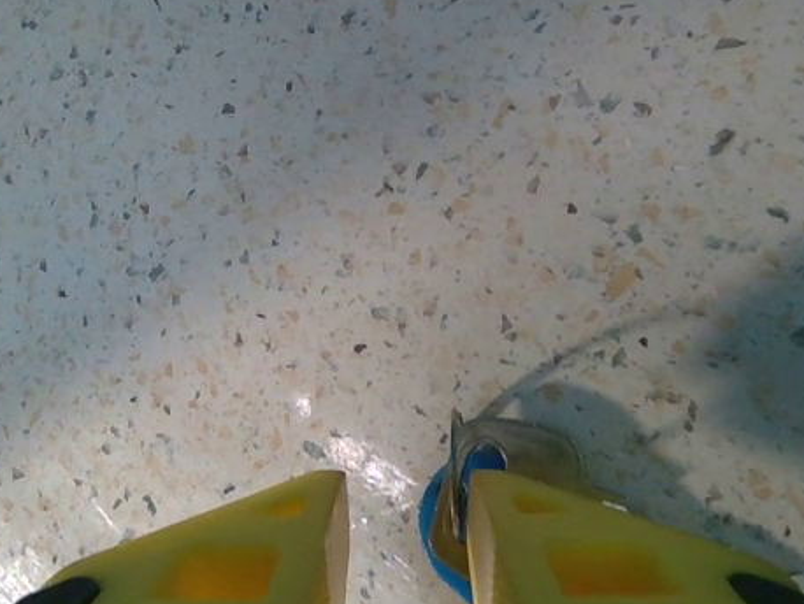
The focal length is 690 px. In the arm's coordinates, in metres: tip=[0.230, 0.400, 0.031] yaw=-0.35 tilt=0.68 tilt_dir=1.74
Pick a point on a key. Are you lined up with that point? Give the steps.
Key: at (445, 539)
Spot straight below the gripper: (445, 481)
Gap right in the picture ≈ 0.000 m
Gap up in the picture ≈ -0.009 m
Picture right, in the arm's axes = (cos(yaw), sin(yaw)) = (cos(-0.35), sin(-0.35)) = (0.939, -0.343)
Picture up, in the arm's axes = (-sin(yaw), cos(yaw)) = (0.343, 0.939)
Move = gap right × picture right + gap up × picture up = 0.000 × (0.939, -0.343) + (-0.009) × (0.343, 0.939) = (-0.003, -0.008) m
Goal = tip + move = (0.230, 0.400) + (-0.003, -0.008) = (0.227, 0.392) m
Length of the move = √((-0.003)² + (-0.008)²) = 0.009 m
Lined up (within 0.02 m)? 0.009 < 0.02, so yes
